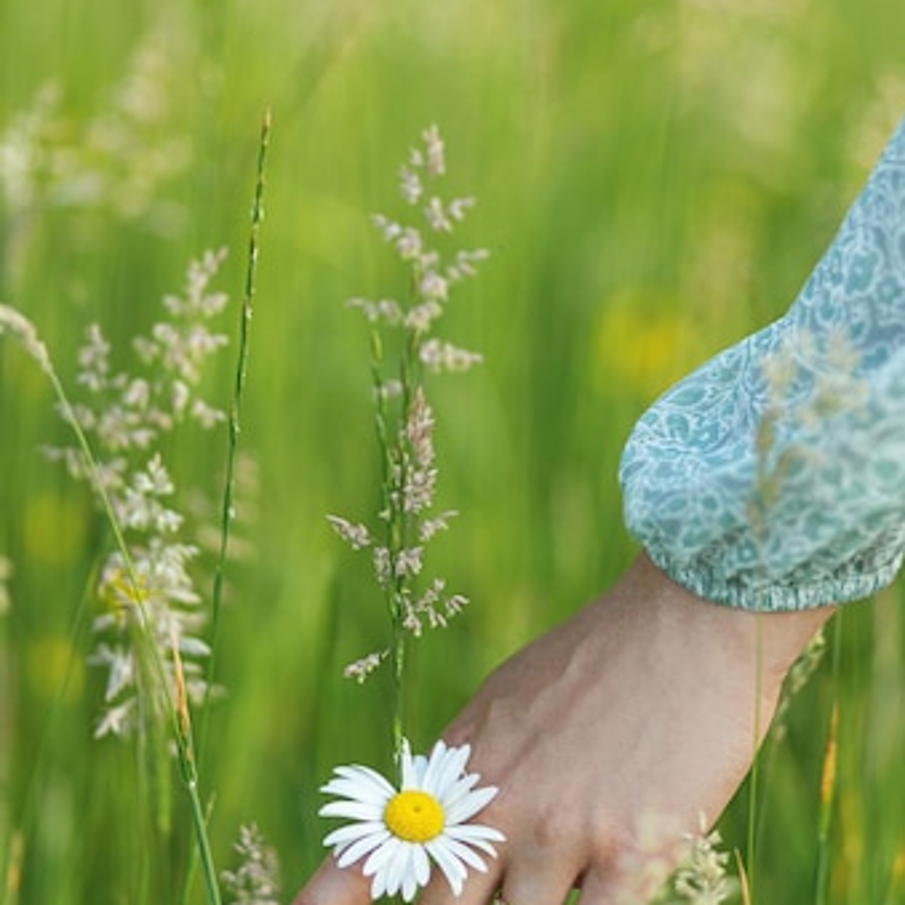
- how far away is the white daisy from the camera in this shot
[1] 1715 millimeters
[2] 961 millimeters
[3] 3063 millimeters
- [2]
- Could you tell me the width of the white daisy?
[1] 50 millimeters
[2] 35 millimeters
- [1]
